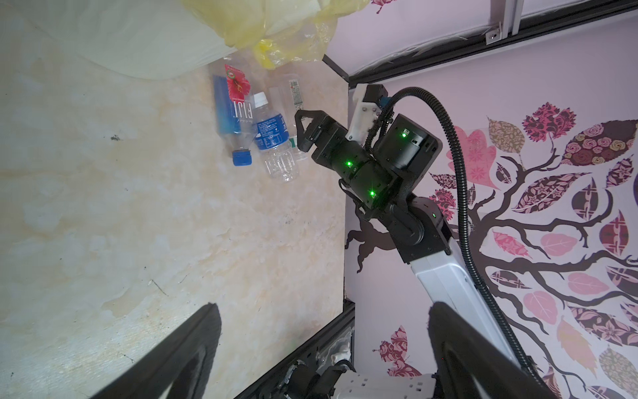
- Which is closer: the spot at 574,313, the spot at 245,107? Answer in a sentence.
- Measured from the camera, the closer of the spot at 574,313 and the spot at 245,107 is the spot at 245,107.
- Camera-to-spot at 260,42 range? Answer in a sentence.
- The distance between the camera and the spot at 260,42 comes out to 202 mm.
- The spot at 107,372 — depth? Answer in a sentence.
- The range from the camera to the spot at 107,372 is 269 mm.
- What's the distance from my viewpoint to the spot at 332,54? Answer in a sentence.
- In camera coordinates, the spot at 332,54 has a depth of 674 mm.
